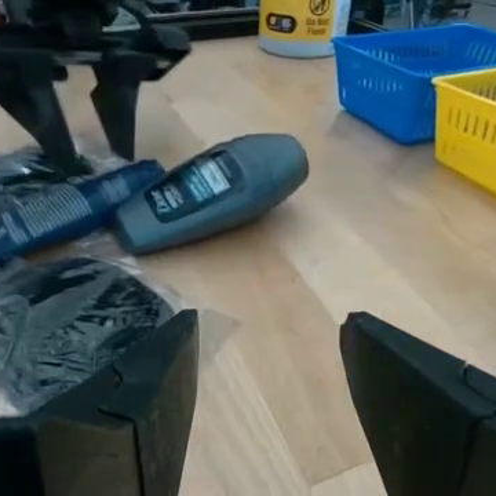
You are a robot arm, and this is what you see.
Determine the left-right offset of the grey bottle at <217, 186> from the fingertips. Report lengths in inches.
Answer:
left by 0.6
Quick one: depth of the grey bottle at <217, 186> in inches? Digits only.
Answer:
9.1
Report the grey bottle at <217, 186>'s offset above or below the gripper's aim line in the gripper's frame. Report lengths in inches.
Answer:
up by 0.2
